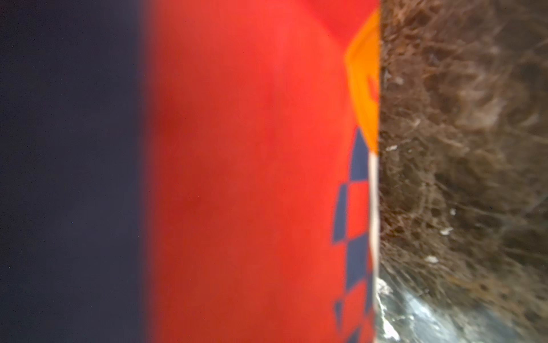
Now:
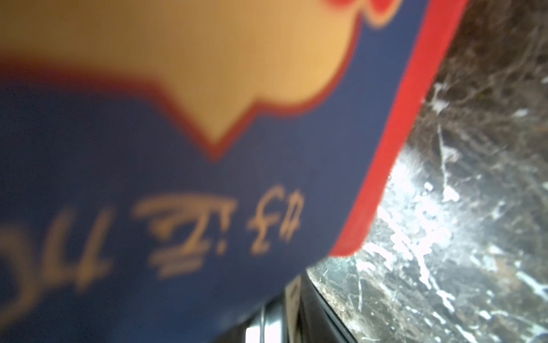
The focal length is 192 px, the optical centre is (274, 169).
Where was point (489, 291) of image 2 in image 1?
out of view
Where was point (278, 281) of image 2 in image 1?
moved
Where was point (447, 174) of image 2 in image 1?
[383, 306]
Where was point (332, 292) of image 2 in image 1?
out of view
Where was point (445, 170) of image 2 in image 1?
[380, 302]
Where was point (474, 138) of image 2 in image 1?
[398, 274]
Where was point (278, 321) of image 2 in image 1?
moved
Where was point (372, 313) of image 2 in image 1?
out of view
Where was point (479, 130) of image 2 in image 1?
[401, 267]
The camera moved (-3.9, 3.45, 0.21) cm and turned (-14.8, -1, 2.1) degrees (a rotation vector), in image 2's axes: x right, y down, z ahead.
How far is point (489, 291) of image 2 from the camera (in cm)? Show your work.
In image 1: out of view, so can't triangulate
Estimated depth ≈ 11.5 cm
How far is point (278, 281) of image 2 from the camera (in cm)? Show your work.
In image 1: it moved, so can't triangulate
Estimated depth ≈ 7.7 cm
